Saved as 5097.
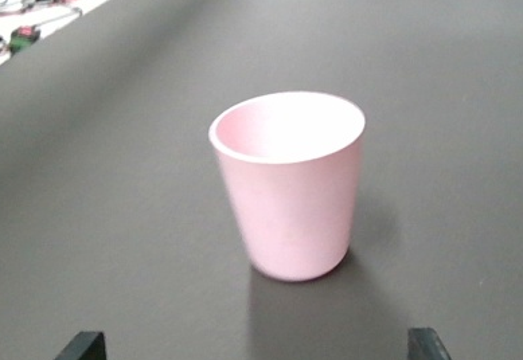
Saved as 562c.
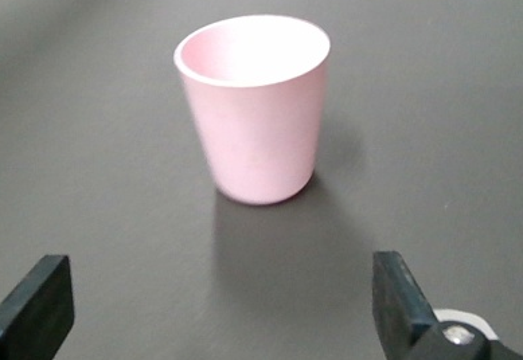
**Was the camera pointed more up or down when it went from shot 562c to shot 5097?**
up

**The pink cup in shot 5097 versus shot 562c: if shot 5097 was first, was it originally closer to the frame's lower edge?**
yes

